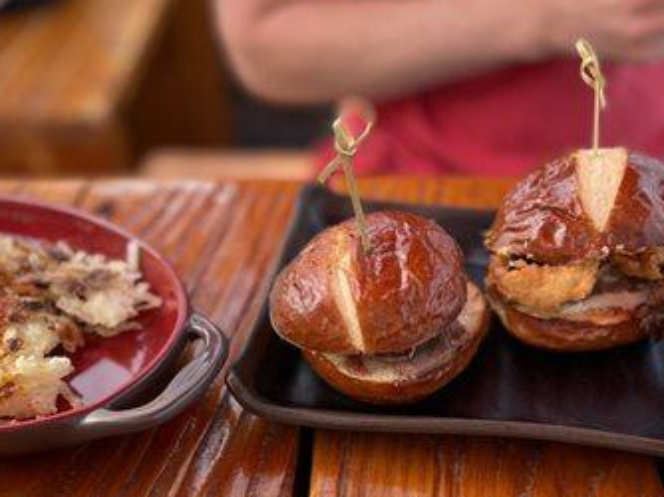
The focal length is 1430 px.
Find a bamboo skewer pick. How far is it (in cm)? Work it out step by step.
Location: (346, 160)
Edge pixels: (348, 102), (366, 253)
Apparent size = √((366 − 348)² + (253 − 102)²) = 152 px
True size ≈ 4.9 cm
Depth = focal length × true size ÷ apparent size = 1430 × 4.9 ÷ 152 = 46.1 cm
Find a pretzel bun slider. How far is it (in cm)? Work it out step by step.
Location: (589, 247)
Edge pixels: (561, 350), (593, 52)
Apparent size = √((593 − 561)² + (350 − 52)²) = 300 px
True size ≈ 10.8 cm
Depth = focal length × true size ÷ apparent size = 1430 × 10.8 ÷ 300 = 51.5 cm
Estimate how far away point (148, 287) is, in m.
0.542
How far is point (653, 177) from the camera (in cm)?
51.7
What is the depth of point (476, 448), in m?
0.504
